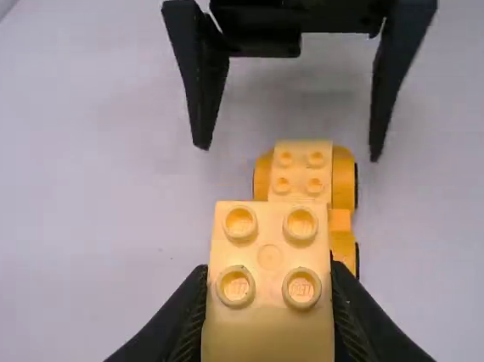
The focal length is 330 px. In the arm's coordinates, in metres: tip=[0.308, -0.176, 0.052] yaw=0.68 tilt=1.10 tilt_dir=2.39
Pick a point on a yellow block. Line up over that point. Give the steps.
Yellow block: at (269, 295)
Spot straight below the gripper: (269, 281)
Error right in the image ≈ 0.004 m
Error up in the image ≈ -0.007 m
Image right, in the arm's axes = (cos(yaw), sin(yaw)) = (cos(0.68), sin(0.68)) = (0.778, 0.629)
Image up, in the arm's axes = (-sin(yaw), cos(yaw)) = (-0.629, 0.778)
Move = error right · image right + error up · image up = 0.004 · (0.778, 0.629) + (-0.007) · (-0.629, 0.778) = (0.008, -0.003) m
Goal = tip + move = (0.308, -0.176) + (0.008, -0.003) = (0.316, -0.179) m
Length of the move = √(0.008² + (-0.003)²) = 0.009 m
Already lined up (within 0.02 m)? 0.009 < 0.02, so yes
